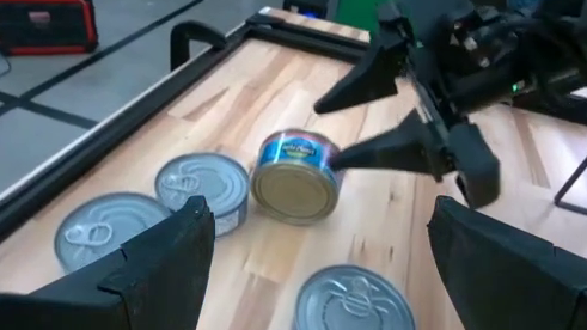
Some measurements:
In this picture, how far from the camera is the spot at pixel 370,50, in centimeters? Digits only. 30.8
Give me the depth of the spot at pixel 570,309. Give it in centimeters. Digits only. 6.1
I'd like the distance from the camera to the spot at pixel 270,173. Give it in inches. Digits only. 13.4
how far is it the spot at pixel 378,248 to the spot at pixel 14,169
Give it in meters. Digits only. 1.662
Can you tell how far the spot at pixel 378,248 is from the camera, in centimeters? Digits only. 37.3
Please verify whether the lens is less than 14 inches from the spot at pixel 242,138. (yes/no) no
